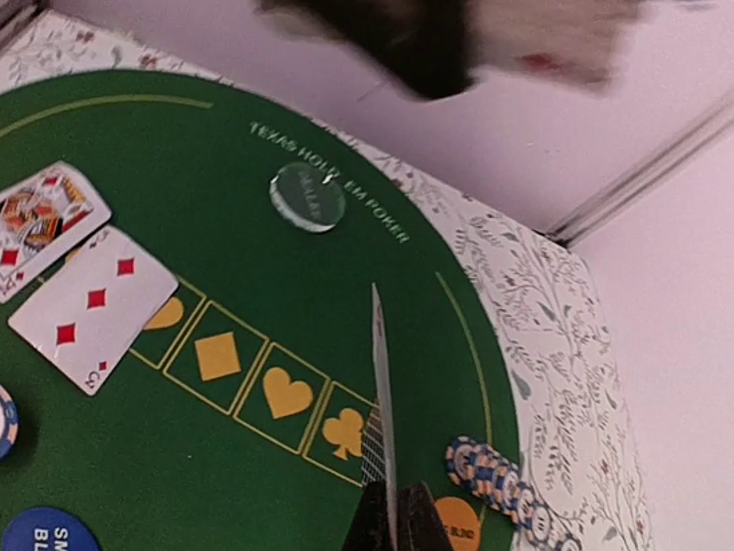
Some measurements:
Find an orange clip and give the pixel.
can't see any orange clip
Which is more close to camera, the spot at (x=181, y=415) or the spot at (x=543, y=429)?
spot at (x=181, y=415)
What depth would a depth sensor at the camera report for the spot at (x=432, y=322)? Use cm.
35.6
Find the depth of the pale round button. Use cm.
33.7
